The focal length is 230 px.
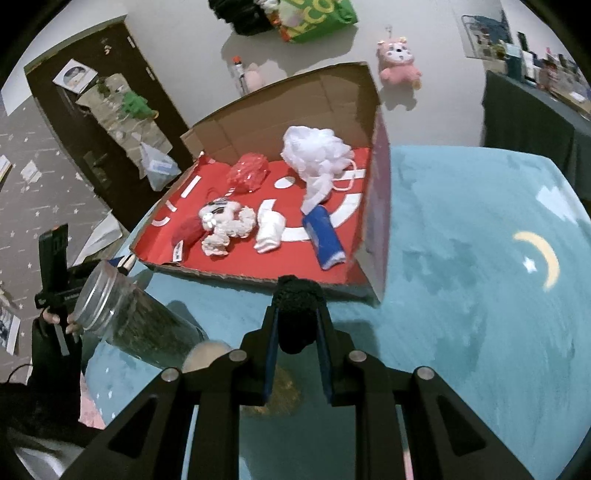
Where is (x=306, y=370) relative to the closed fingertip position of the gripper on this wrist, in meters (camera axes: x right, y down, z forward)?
(0.006, 0.049, 0.026)

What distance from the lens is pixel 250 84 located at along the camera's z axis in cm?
88.4

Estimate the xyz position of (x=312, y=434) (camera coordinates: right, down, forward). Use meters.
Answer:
(0.011, 0.124, 0.121)

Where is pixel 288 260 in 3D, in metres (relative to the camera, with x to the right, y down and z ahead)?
(-0.008, 0.004, 0.226)

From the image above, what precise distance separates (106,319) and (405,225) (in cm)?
26.7

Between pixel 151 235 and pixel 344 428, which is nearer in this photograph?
pixel 344 428

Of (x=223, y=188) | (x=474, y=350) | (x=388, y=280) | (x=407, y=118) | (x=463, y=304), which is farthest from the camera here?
(x=407, y=118)

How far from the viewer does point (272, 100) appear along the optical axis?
295 millimetres

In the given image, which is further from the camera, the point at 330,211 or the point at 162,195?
the point at 162,195

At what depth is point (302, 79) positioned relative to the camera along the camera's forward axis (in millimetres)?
252

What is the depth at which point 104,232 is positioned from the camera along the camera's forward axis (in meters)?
0.88

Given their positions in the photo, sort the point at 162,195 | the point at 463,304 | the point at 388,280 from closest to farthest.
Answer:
1. the point at 463,304
2. the point at 388,280
3. the point at 162,195

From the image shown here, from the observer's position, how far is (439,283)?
15.4 centimetres

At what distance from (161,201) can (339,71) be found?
35.4 centimetres

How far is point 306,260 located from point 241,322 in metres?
0.09

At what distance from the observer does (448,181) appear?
0.21 m

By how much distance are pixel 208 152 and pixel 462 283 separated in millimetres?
482

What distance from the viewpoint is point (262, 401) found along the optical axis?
0.07 m

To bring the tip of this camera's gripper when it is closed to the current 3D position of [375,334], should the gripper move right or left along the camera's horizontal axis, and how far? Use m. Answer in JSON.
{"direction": "right", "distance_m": 0.057}

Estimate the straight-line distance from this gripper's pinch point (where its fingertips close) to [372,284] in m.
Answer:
0.05

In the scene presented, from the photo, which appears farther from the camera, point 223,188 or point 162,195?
point 162,195

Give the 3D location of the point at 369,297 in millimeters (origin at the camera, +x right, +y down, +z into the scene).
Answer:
(59, 33, 173)

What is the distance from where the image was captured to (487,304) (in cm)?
12.4

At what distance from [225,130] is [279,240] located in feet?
0.92

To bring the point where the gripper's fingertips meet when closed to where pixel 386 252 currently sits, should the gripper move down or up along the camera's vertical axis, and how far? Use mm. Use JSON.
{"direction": "up", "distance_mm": 39}

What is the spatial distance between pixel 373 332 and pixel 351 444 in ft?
0.28

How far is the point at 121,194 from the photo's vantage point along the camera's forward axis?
38.53 inches
